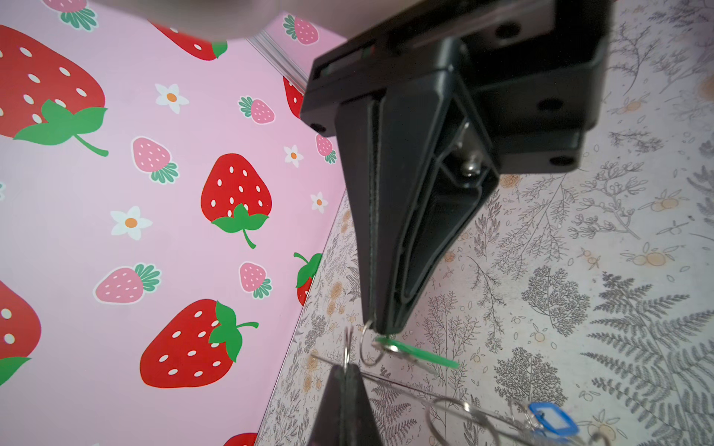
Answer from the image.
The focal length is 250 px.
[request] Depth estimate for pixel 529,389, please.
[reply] 26.0 centimeters
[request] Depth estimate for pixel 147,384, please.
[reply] 48.1 centimeters
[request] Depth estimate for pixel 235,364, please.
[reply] 58.0 centimeters
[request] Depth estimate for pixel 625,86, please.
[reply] 32.8 centimeters
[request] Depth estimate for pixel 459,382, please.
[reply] 31.1 centimeters
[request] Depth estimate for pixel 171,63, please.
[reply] 57.3 centimeters
